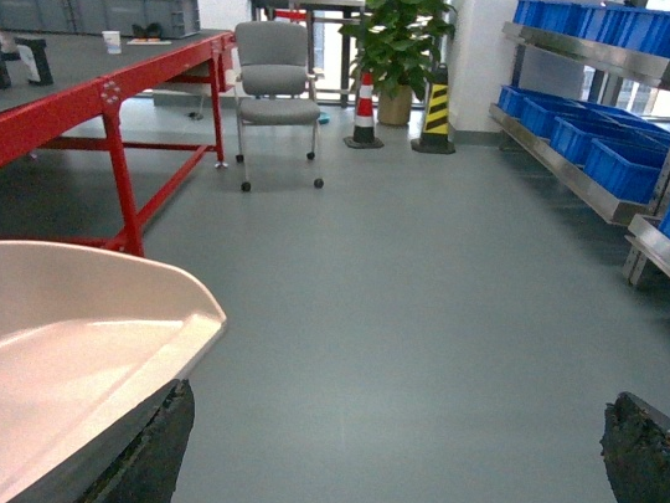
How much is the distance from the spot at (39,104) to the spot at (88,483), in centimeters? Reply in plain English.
The estimated distance from the spot at (88,483) to the spot at (39,104) is 161.9cm.
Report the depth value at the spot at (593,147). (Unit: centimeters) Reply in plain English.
The spot at (593,147) appears at a camera distance of 242.4cm.
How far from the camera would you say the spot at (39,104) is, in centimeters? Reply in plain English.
From where the picture was taken, the spot at (39,104) is about 141.6cm away.
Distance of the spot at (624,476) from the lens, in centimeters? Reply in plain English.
The depth of the spot at (624,476) is 9.1cm.
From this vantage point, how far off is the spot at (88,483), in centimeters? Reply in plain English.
Relative to the camera, the spot at (88,483) sits at a depth of 6.9cm.
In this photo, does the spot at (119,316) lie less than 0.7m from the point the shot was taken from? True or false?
True.
